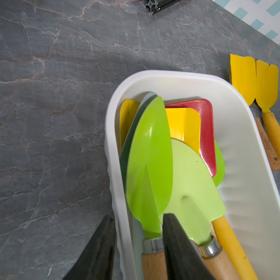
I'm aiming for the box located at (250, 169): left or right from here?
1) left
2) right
2) right
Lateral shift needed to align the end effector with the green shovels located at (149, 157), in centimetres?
Right: 1.2 centimetres.
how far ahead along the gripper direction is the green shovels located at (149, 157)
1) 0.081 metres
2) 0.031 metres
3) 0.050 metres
3) 0.050 metres
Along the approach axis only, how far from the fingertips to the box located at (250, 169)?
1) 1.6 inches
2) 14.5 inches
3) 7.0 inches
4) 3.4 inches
4) 3.4 inches
